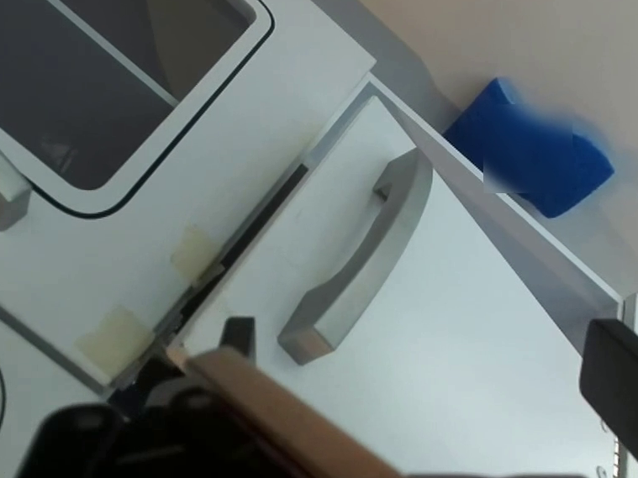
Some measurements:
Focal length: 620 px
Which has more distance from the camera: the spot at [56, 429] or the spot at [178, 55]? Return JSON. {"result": "spot at [178, 55]"}
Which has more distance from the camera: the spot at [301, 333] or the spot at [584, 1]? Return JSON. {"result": "spot at [584, 1]"}
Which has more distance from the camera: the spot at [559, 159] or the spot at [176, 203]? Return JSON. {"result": "spot at [559, 159]"}
